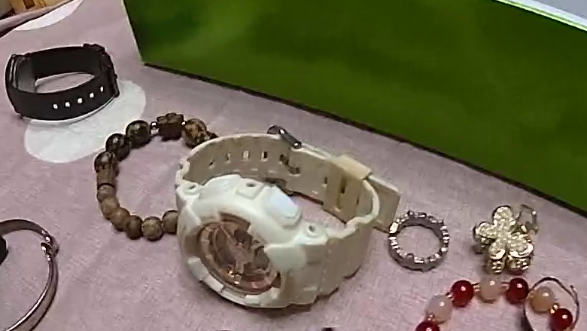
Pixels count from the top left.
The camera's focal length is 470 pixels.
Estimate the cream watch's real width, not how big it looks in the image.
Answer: 6.3 cm.
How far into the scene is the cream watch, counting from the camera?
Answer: 13.0 cm.
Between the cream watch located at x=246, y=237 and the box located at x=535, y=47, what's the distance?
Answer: 10.9 cm.
